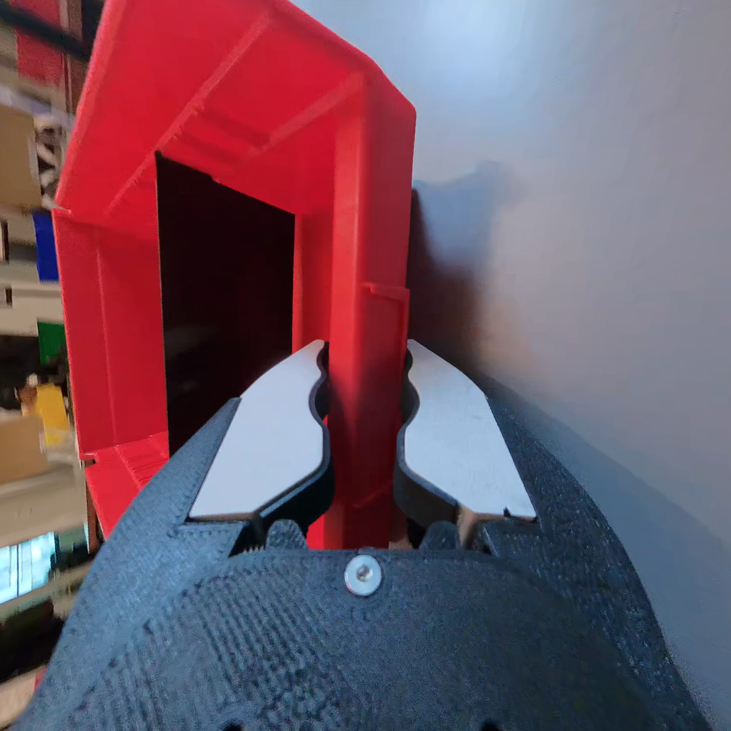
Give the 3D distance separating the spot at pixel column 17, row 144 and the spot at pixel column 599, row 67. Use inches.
67.9 in.
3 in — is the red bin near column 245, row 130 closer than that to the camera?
Nope.
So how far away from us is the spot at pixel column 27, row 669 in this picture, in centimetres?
197.0 cm.
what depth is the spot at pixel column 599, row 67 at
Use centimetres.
9.4 cm.
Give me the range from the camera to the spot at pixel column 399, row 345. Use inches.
4.4 in.
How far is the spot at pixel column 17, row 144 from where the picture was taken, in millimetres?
1053 mm.
